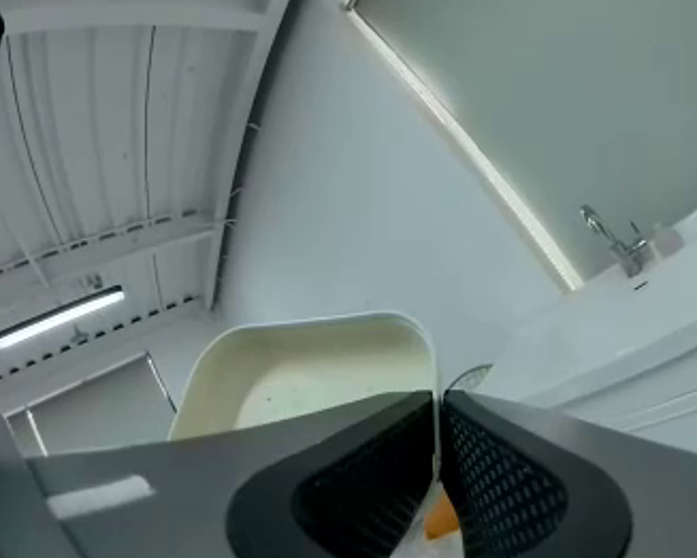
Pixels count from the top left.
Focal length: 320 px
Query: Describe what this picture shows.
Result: A gripper with dark textured fingers is closed near the rim of a cream-coloured container, in a pale room with a sink area on the right and a ridged ceiling on the left.
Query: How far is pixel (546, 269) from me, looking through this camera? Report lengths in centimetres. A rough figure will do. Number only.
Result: 96
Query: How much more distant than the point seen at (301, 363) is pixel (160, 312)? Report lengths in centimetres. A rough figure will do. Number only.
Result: 377
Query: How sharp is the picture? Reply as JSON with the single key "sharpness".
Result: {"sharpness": "slightly soft"}
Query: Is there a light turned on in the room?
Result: Yes, it's on.
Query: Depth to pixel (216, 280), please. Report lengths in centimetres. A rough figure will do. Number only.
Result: 375
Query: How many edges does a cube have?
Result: Twelve edges
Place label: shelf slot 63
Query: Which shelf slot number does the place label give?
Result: The label gives shelf slot 63.
